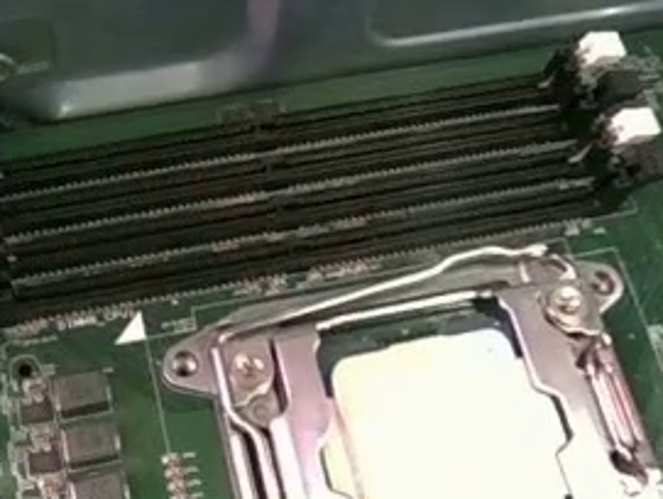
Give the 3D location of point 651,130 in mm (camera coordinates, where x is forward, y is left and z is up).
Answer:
(220, -68, 25)

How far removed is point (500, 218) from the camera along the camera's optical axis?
0.222 m

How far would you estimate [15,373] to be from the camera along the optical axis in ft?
0.632

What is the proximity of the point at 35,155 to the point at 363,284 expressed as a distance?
0.078 metres

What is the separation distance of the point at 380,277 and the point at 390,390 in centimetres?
2.9

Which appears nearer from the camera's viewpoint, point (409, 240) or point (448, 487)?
point (448, 487)

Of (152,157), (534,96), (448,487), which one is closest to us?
(448,487)

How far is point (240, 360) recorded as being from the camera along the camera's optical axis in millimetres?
196

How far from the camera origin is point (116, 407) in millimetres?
193

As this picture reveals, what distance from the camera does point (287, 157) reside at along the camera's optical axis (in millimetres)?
219

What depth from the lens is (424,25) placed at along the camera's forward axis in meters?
0.230

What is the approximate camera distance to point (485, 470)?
194mm

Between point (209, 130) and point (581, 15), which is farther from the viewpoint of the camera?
point (581, 15)

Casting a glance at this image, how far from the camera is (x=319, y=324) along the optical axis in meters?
0.203

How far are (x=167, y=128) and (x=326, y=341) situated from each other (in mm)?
61

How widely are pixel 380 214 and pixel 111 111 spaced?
66 mm

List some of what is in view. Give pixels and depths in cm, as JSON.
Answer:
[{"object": "cpu", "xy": [451, 448], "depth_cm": 19.4}]

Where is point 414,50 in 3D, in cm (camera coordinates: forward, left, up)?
(23.5, -1.9, 4.7)
